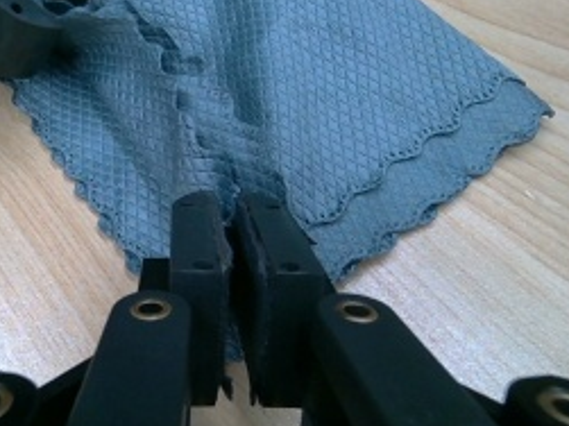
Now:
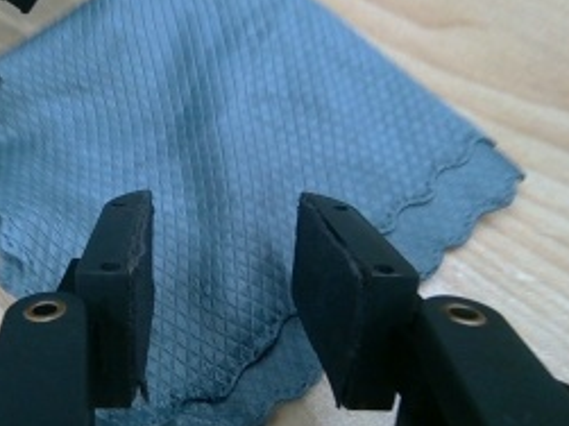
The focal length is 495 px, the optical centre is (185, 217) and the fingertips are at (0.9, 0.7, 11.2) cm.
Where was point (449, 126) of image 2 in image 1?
[478, 66]
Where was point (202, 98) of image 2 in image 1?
[247, 25]
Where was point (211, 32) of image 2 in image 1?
out of view
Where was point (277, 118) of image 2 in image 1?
[315, 45]
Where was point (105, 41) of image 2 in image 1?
out of view
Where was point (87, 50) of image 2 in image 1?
out of view
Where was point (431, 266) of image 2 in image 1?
[454, 189]
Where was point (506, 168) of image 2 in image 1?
[532, 105]
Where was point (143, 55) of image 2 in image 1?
out of view
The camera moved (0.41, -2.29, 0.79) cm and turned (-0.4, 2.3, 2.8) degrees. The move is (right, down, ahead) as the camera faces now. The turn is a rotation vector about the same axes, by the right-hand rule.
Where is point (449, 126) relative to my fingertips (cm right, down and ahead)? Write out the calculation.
In image 1: (478, 66)
Lens distortion: small
With the camera's turn undone = (478, 66) rotated by (0.4, -2.3, -2.8) degrees = (445, 52)
Disparity in y = 52 − 126 = -74 px
Pixels from centre = 52 − 217 = -165 px
Depth = (focal length × move down − pixels from centre × move ahead) ÷ disparity = (495 × (-2.29) − (-165) × 0.79) ÷ (-74) = (-1133.55 − (-130.35)) ÷ (-74) = -1003.2 ÷ (-74) = 13.6 cm
Right of the camera = (x − centre x) × depth ÷ focal length = (449 − 185) × 13.6 ÷ 495 = 7.3 cm
Down from the camera = (y − centre y) × depth ÷ focal length = (126 − 217) × 13.6 ÷ 495 = -2.5 cm
From the fingertips = (right, down, depth) − fingertips = (7.3, -2.5, 13.6) − (0.9, 0.7, 11.2) = (6.4, -3.2, 2.4) cm
Between the fingers? no
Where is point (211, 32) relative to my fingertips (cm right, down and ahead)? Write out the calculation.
In image 1: out of view, so can't triangulate
Estimated depth ≈ 14.9 cm
Right of the camera = (x − centre x) × depth ÷ focal length = (211 − 185) × 14.9 ÷ 495 = 0.8 cm
Down from the camera = (y − centre y) × depth ÷ focal length = (32 − 217) × 14.9 ÷ 495 = -5.6 cm
From the fingertips = (right, down, depth) − fingertips = (0.8, -5.6, 14.9) − (0.9, 0.7, 11.2) = (-0.1, -6.3, 3.7) cm
Between the fingers? no
